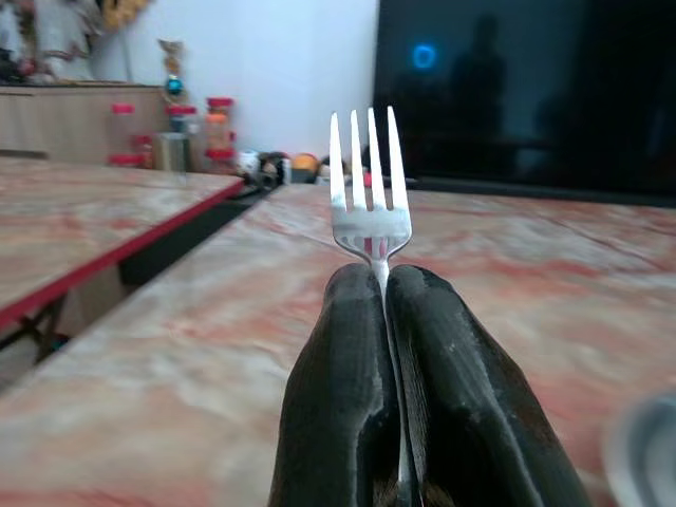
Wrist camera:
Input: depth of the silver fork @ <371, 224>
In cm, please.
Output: 12.2 cm
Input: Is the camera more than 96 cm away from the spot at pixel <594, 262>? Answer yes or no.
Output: no
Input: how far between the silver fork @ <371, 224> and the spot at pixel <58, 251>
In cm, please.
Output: 52.4 cm
